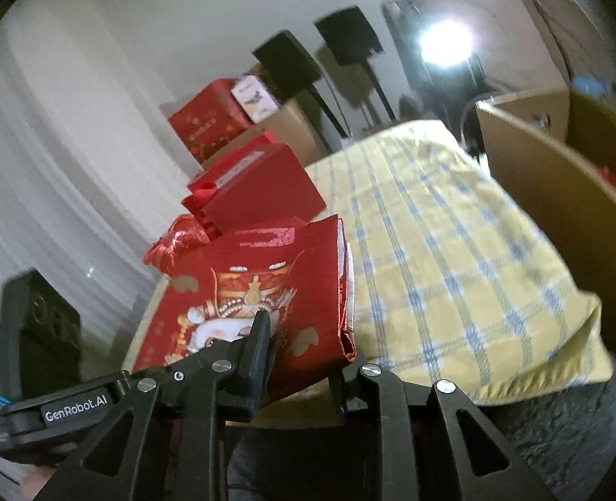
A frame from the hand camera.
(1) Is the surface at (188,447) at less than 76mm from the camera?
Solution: Yep
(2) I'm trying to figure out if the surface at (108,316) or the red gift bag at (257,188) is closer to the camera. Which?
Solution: red gift bag at (257,188)
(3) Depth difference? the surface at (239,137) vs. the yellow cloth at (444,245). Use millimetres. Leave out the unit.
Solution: 542
